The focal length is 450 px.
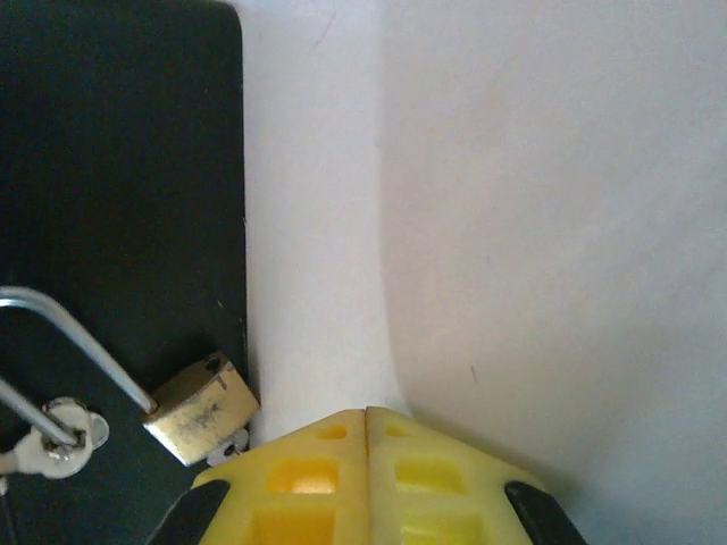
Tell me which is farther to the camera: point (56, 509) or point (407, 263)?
point (56, 509)

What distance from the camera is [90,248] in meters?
0.108

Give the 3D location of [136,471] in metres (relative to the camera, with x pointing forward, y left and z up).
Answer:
(0.135, 0.068, -0.062)

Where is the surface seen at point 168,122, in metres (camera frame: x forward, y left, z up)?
(0.113, 0.049, 0.038)

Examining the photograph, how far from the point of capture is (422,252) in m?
0.081

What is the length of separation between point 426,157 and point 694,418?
0.174ft

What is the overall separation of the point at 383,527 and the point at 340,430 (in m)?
0.028

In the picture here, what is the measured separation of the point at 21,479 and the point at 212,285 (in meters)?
0.070

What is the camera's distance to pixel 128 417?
128 millimetres

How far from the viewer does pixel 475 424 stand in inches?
3.03

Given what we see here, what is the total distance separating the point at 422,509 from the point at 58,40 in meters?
0.113

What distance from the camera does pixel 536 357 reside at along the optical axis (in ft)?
0.216

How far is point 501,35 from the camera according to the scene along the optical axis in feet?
0.210

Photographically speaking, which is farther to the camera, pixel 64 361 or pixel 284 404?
pixel 284 404

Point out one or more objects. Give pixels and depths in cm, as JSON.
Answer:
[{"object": "padlock", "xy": [203, 409], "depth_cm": 13.2}, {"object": "key", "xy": [235, 445], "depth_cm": 15.3}]

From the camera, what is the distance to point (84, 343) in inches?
4.35

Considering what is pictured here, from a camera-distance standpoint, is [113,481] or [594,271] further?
[113,481]

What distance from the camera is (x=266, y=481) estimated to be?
2.58 inches
